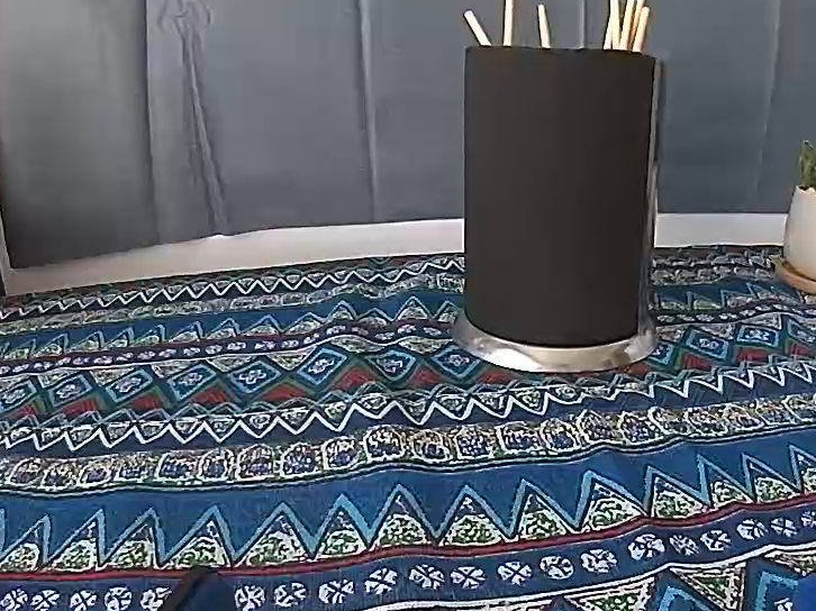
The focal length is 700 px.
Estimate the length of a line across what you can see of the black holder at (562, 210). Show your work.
True size ≈ 9.8 cm
Edge pixels: (465, 206), (653, 213)
Apparent size = √((653 - 465)² + (213 - 206)²) = 188 px
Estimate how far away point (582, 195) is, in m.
0.33
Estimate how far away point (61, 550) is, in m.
0.21
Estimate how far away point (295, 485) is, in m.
0.26
